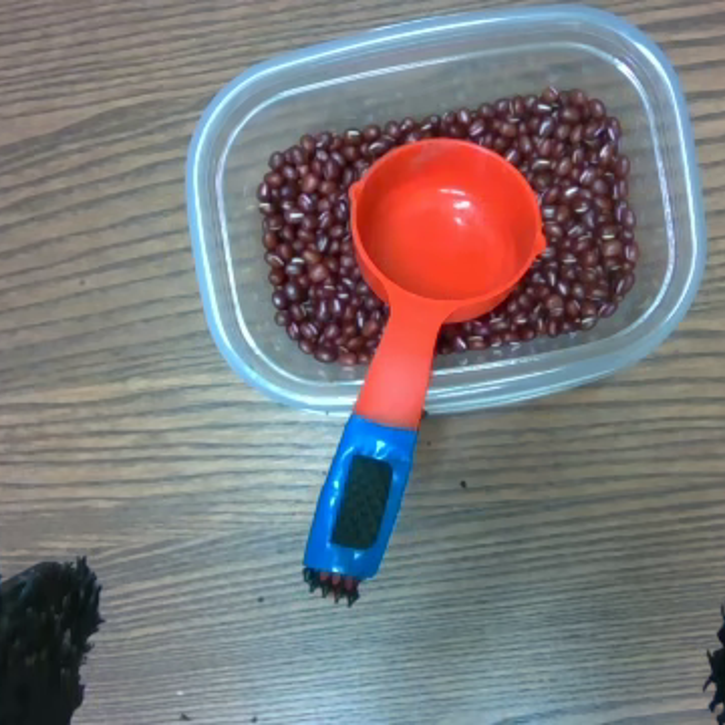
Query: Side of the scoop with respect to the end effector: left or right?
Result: right
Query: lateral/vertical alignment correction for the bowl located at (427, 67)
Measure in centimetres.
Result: right 0.3 centimeters, up 6.9 centimeters
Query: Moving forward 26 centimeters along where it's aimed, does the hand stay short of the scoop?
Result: no
